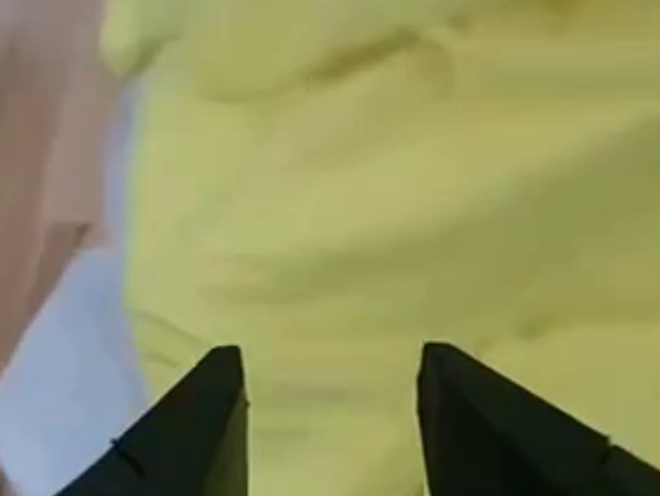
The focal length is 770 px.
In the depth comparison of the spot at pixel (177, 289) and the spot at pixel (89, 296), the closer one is the spot at pixel (177, 289).
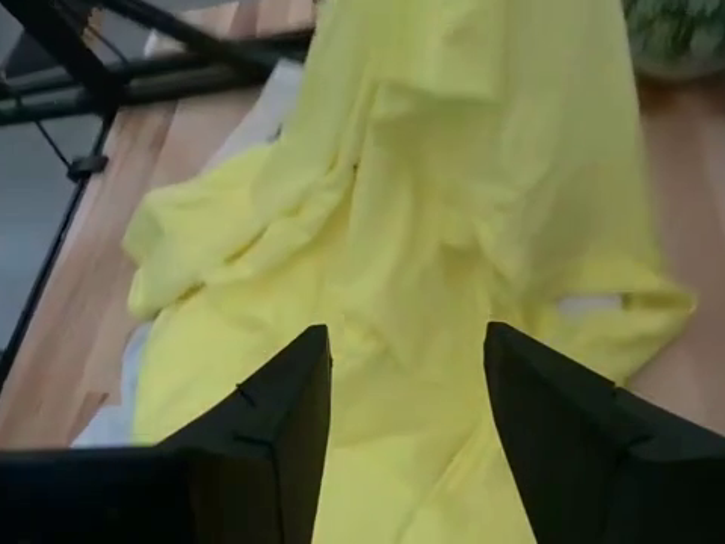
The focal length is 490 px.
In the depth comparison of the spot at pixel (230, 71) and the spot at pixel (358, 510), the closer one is the spot at pixel (358, 510).
